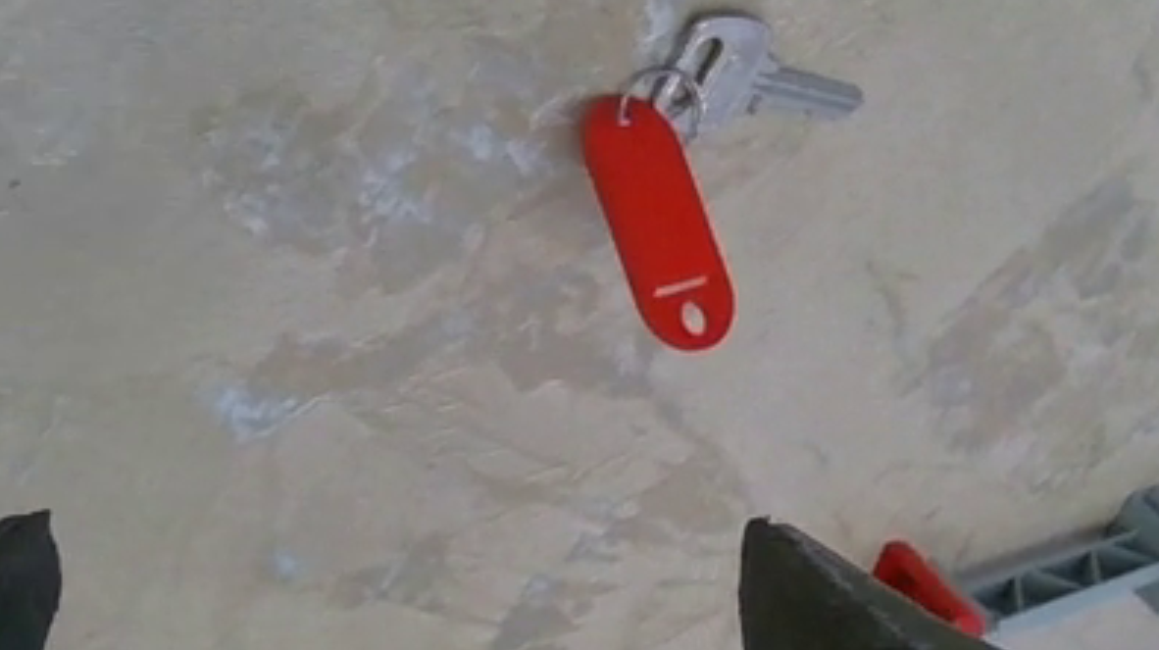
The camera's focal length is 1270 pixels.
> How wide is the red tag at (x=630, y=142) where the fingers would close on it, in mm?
about 17 mm
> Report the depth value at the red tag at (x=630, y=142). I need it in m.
about 0.231 m
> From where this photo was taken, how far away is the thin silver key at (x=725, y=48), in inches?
about 9.4 in
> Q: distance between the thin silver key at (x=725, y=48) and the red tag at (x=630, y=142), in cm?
about 2.8 cm
